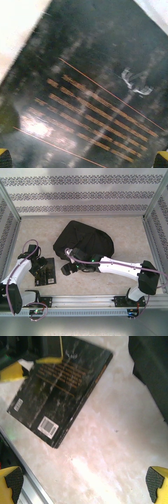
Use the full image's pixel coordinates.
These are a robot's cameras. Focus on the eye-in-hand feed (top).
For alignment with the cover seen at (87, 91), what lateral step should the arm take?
4mm to the right.
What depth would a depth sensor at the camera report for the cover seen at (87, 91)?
Roughly 119mm.
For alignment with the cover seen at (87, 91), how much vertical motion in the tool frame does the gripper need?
23mm up.
